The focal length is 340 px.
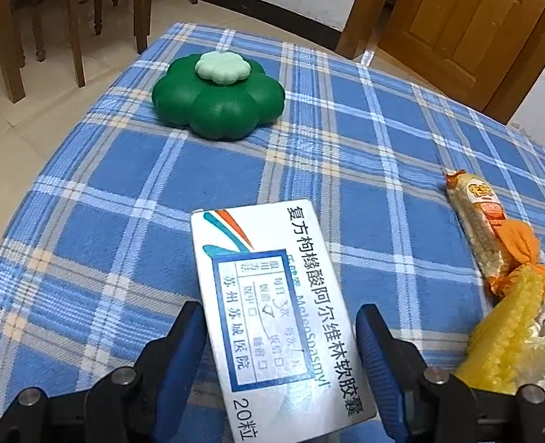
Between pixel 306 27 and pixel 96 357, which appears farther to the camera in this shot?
pixel 306 27

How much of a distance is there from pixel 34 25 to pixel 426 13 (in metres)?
2.008

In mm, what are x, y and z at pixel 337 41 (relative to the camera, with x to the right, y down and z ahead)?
(341, -965, 1629)

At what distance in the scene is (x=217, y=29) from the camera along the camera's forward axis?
0.335 metres

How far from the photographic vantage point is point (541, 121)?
125.0 cm

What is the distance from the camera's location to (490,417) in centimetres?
6.0

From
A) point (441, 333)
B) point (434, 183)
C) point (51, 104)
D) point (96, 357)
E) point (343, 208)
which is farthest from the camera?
point (51, 104)

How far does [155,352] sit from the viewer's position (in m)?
0.086

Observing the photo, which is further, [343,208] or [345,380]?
[343,208]

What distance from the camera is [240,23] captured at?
1.673 meters

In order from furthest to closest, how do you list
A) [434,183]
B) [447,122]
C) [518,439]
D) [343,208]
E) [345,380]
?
[447,122], [434,183], [343,208], [345,380], [518,439]

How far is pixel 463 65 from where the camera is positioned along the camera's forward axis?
5.073 ft

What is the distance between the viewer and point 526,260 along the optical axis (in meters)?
0.180

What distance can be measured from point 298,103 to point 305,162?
0.074 meters

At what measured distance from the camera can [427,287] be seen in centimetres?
18.5

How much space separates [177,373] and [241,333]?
28 mm

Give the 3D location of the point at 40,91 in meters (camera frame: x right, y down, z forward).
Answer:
(-0.914, -0.504, 1.043)

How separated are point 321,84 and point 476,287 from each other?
219mm

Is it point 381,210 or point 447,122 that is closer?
point 381,210

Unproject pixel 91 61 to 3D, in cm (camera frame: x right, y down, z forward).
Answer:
(-78.9, -69.2, 121.9)

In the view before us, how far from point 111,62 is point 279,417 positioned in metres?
1.530

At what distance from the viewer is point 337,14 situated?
1531 millimetres

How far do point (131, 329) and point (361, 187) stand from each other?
0.165m
